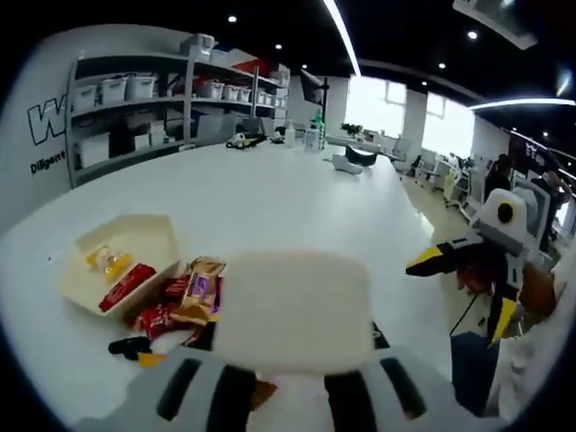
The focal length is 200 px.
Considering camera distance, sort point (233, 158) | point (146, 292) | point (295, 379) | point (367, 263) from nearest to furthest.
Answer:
point (295, 379), point (146, 292), point (367, 263), point (233, 158)

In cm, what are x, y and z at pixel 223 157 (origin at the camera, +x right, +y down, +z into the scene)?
(-29.2, -26.4, 83.2)

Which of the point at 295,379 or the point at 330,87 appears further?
the point at 330,87

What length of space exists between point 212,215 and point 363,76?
5935 mm

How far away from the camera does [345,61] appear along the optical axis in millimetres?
3784

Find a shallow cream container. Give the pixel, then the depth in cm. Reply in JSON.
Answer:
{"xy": [128, 260], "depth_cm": 19.0}

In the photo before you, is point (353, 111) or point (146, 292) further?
point (353, 111)

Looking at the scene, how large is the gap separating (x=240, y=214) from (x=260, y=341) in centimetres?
31.6

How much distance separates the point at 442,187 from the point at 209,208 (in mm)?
5082

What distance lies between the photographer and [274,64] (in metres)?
3.90

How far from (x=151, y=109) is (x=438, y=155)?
5961 mm

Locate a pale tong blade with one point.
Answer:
(294, 311)

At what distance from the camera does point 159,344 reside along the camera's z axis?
4.83 inches

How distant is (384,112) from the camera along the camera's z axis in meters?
4.44

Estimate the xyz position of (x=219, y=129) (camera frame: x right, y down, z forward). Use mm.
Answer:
(-761, -950, 1929)

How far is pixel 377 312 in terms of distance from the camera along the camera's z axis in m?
0.18

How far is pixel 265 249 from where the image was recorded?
0.898 feet

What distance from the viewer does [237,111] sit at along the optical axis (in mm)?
3343

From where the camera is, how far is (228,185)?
1.635ft
